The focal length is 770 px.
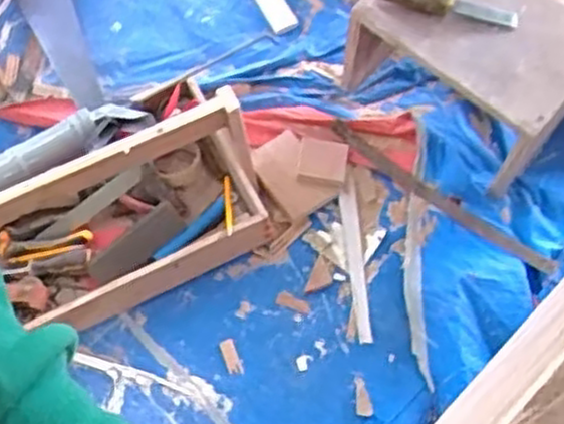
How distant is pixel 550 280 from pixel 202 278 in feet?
1.618

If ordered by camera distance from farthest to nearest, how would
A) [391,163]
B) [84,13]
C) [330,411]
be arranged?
[84,13] → [391,163] → [330,411]

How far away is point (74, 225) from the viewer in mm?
1119

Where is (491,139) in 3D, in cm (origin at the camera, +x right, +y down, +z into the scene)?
(32.8, -11.4, 121.0)

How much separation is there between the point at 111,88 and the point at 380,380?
24.96 inches

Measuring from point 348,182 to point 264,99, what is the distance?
19.2 cm

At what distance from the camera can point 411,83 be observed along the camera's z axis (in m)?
1.237

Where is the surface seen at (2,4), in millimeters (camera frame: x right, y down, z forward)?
(-469, -348, 1305)

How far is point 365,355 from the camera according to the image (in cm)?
108.1

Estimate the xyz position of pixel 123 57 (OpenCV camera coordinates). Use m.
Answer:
(-0.260, -0.253, 1.274)

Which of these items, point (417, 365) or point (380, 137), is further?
point (380, 137)

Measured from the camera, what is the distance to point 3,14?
129.5 cm

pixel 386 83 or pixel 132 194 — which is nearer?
pixel 132 194

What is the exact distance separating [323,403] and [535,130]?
0.463m

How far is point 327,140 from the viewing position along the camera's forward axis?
1188mm

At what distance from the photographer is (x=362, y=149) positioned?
117.4 centimetres

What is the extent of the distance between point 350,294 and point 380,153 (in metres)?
0.224

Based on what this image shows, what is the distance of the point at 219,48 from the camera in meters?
1.262

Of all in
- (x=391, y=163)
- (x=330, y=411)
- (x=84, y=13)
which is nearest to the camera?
(x=330, y=411)

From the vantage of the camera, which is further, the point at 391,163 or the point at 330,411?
the point at 391,163

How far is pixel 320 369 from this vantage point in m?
1.080

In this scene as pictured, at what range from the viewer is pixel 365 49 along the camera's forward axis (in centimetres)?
120.6

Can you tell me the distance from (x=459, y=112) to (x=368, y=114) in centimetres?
14.4
